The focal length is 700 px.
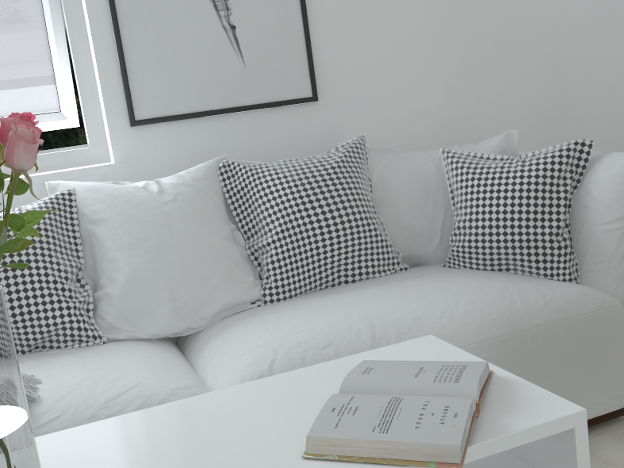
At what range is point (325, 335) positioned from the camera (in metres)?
1.79

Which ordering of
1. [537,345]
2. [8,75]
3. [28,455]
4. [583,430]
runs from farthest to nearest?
[8,75]
[537,345]
[583,430]
[28,455]

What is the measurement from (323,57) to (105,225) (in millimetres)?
1138

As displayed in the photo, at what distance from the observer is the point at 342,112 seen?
9.09 feet

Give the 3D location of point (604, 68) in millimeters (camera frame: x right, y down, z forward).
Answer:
(1177, -665, 2876)

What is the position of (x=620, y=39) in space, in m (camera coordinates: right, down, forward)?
(1.20, -0.76, 2.78)

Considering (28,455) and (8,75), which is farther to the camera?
(8,75)

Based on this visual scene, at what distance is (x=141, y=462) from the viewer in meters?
1.07

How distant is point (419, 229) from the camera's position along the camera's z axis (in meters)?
2.33

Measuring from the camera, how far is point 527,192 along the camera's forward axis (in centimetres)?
207

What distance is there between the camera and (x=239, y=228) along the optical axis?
2222 mm

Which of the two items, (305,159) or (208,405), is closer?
(208,405)

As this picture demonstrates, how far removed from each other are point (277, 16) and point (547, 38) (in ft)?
4.03

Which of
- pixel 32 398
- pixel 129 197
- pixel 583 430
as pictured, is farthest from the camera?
pixel 129 197

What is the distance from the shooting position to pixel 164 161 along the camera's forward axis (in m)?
2.54

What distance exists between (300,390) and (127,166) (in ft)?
4.85

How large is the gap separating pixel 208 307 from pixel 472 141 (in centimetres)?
150

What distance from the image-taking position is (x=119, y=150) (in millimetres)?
2482

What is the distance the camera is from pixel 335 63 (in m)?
2.74

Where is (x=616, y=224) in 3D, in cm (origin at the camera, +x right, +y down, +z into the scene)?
(86, -3, 201)

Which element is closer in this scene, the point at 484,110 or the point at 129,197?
the point at 129,197

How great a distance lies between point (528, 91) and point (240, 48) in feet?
4.24

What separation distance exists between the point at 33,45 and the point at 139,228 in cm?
111
